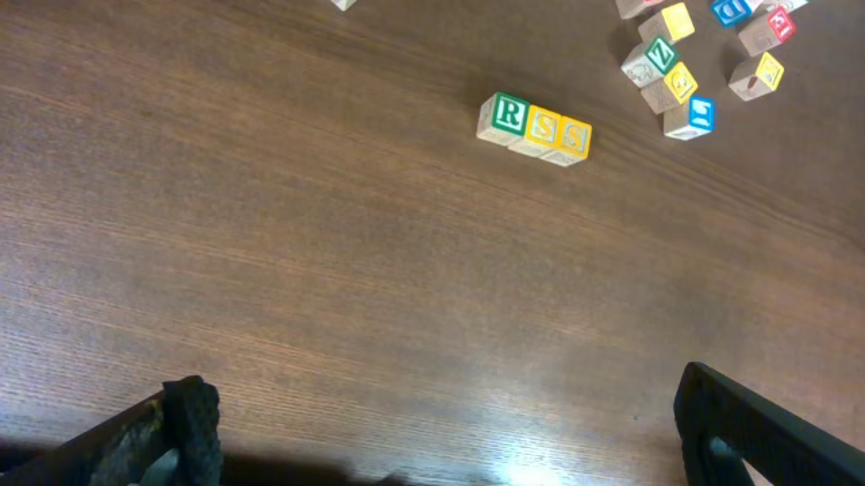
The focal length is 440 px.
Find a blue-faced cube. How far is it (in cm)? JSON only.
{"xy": [689, 120], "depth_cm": 40.7}
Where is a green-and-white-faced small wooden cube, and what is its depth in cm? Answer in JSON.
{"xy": [503, 122], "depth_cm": 34.8}
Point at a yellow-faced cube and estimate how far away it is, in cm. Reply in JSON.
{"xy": [535, 143], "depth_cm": 35.9}
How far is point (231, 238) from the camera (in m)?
0.311
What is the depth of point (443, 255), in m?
0.359
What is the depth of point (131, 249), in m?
0.292
